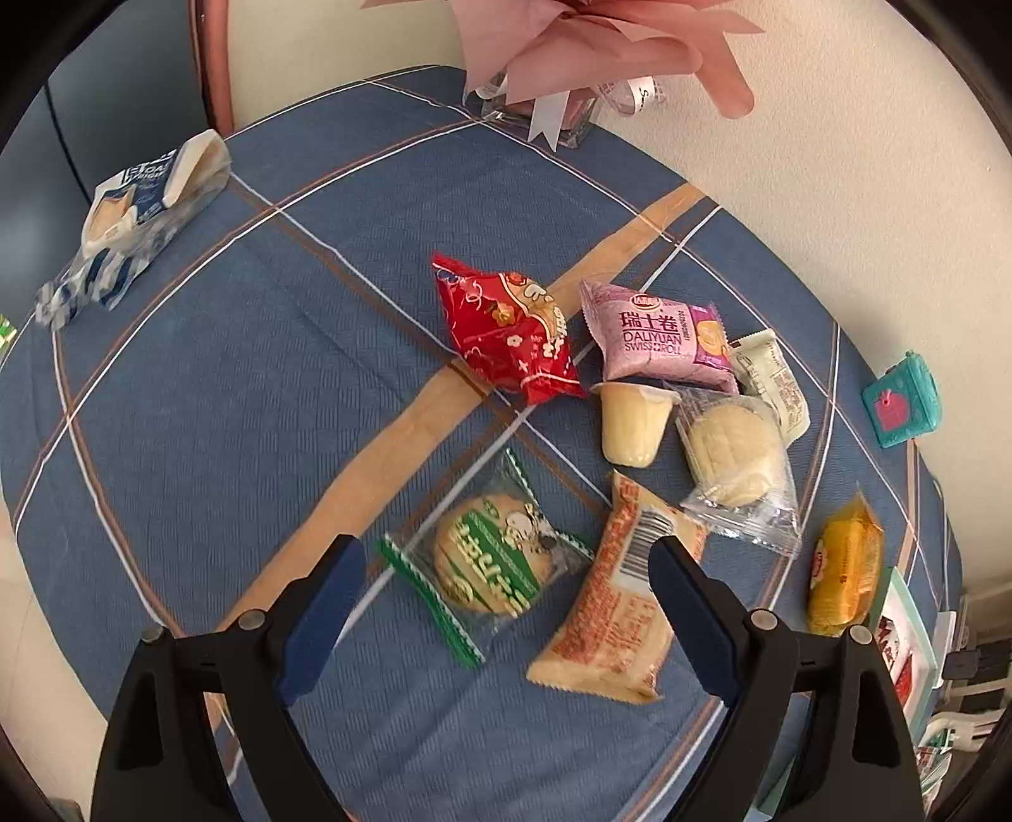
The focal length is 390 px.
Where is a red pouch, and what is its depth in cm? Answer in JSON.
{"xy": [512, 334], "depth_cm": 15.7}
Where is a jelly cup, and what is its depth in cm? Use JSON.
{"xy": [633, 423], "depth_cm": 17.9}
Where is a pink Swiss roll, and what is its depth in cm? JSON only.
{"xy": [661, 339], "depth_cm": 19.3}
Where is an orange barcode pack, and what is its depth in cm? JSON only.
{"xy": [616, 607], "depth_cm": 14.8}
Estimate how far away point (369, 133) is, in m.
0.268
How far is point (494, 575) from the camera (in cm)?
15.0
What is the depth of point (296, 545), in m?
0.153
